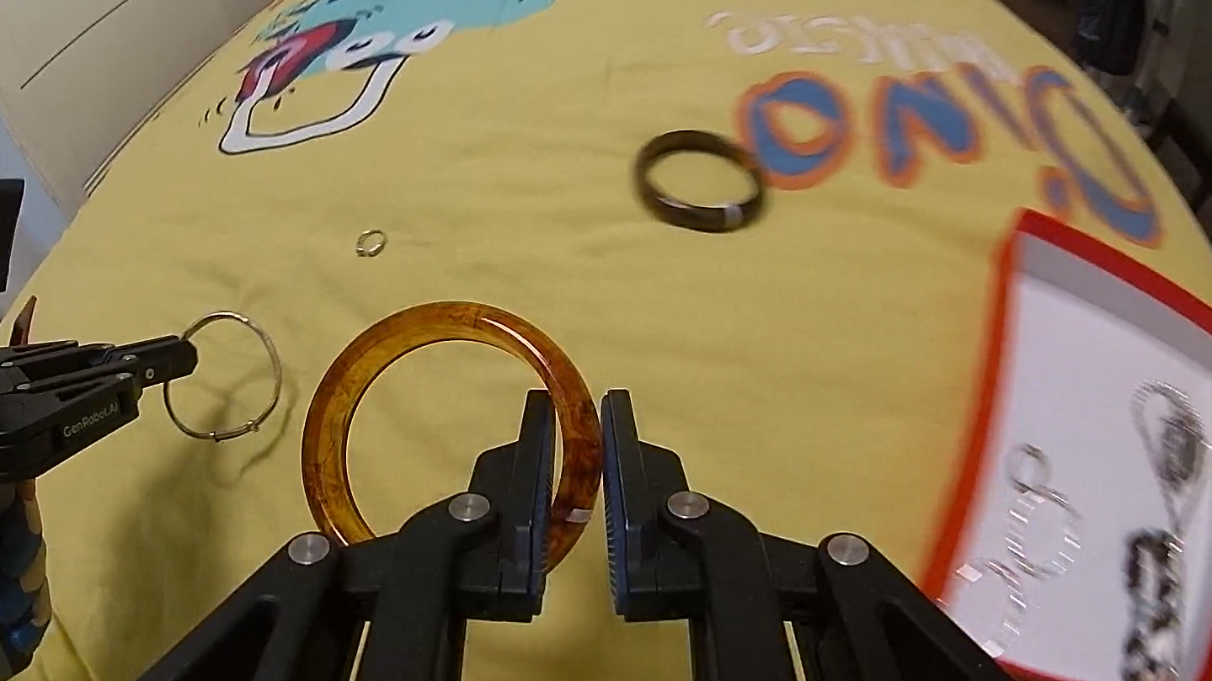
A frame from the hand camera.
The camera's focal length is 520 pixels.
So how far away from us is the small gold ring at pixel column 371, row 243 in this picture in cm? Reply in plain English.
Roughly 29.8cm.
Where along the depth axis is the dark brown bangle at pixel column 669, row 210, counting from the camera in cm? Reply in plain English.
That's 26.2cm.
